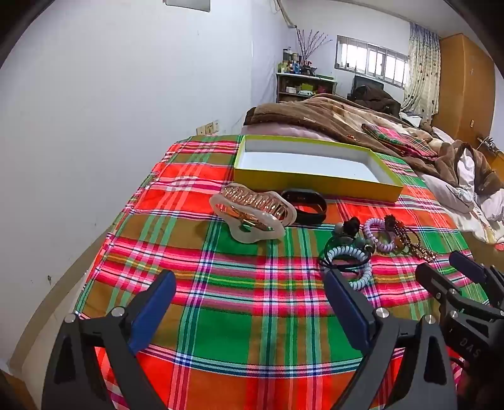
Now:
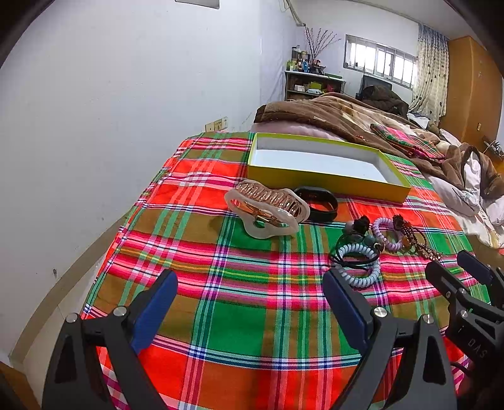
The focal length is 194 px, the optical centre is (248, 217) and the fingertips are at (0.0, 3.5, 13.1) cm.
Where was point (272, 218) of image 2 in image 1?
[258, 221]
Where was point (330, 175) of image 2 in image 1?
[319, 176]
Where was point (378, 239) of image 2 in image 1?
[369, 241]
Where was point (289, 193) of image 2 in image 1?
[275, 196]
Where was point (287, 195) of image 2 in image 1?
[272, 198]
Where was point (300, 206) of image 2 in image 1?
[286, 209]
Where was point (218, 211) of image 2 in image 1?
[204, 216]
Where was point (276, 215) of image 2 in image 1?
[261, 219]
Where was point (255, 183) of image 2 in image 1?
[240, 187]
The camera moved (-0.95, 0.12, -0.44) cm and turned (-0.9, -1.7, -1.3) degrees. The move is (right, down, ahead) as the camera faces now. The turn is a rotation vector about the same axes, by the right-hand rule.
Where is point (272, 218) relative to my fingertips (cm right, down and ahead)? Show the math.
Same point in image 1: (258, 221)
Lens distortion: small
Without the rotation = (258, 221) rotated by (0.9, 1.7, 1.3) degrees = (264, 218)
Disparity in x = 264 - 272 = -8 px, too small to triangulate
Estimated depth ~ 21.5 cm
Right of the camera = (x - centre x) * depth / focal length = (272 - 248) * 21.5 / 194 = 2.7 cm
Down from the camera = (y - centre y) * depth / focal length = (218 - 217) * 21.5 / 194 = 0.1 cm
From the fingertips = (right, down, depth) - fingertips = (2.7, 0.1, 21.5) - (0.0, 3.5, 13.1) = (2.7, -3.4, 8.4) cm
Between the fingers? no
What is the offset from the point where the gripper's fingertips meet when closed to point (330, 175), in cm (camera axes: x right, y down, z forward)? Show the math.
Same point in image 1: (319, 176)
Lens distortion: small
Without the rotation = (319, 176) rotated by (0.9, 1.7, 1.3) degrees = (327, 174)
Disparity in x = 327 - 330 = -3 px, too small to triangulate
Estimated depth ~ 25.1 cm
Right of the camera ~ 11.5 cm
Down from the camera ~ -5.8 cm
From the fingertips = (right, down, depth) - fingertips = (11.5, -5.8, 25.1) - (0.0, 3.5, 13.1) = (11.5, -9.3, 12.0) cm
Between the fingers? no
